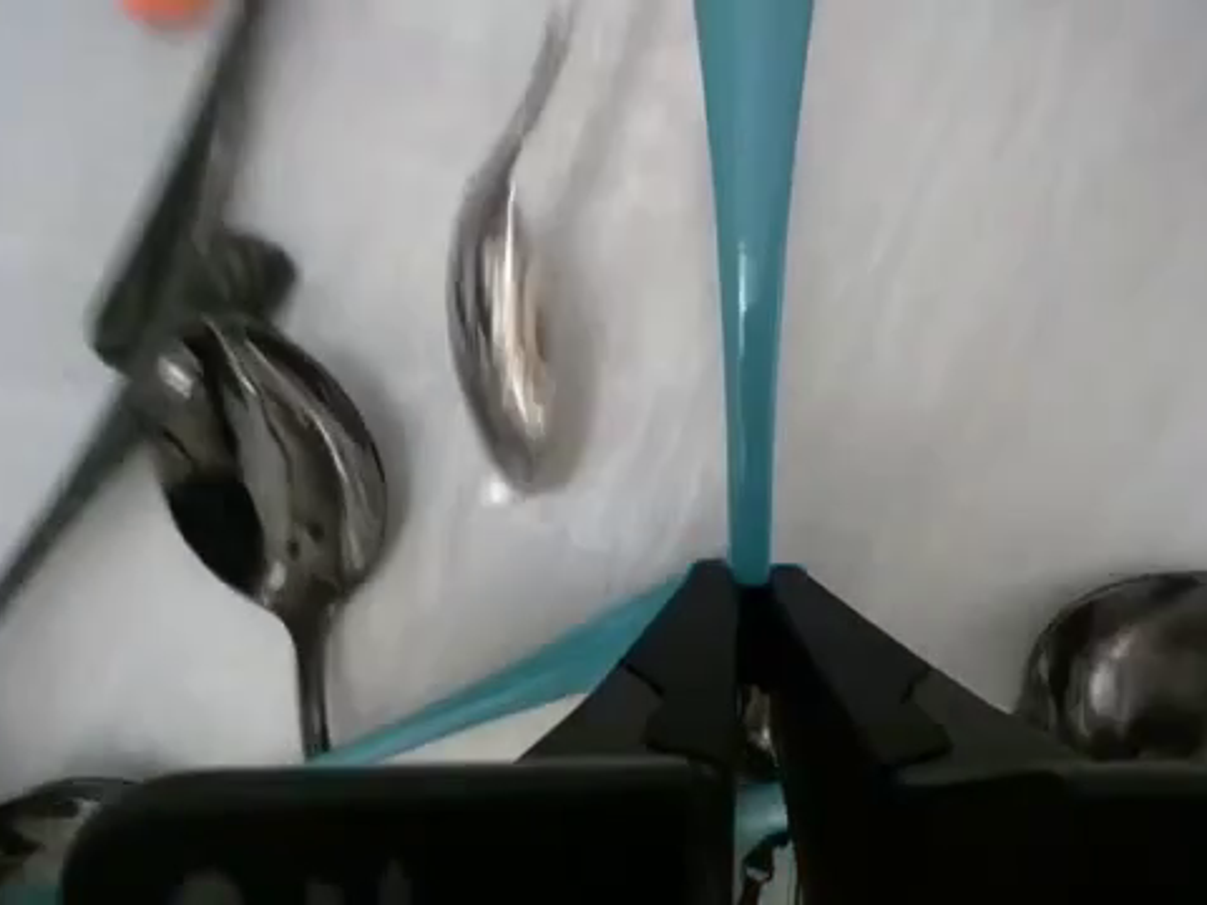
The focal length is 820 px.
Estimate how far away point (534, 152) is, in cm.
14.9
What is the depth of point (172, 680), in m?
0.15
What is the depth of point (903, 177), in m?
0.15
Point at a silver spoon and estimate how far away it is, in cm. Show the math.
Pixel: (267, 461)
Edges: (209, 566), (382, 468)
Size in the image = sqrt((382 - 209)^2 + (566 - 468)^2) = 199 px
True size ≈ 3.2 cm
Distance = focal length * true size / size in the image = 820 * 3.2 / 199 = 13.2 cm
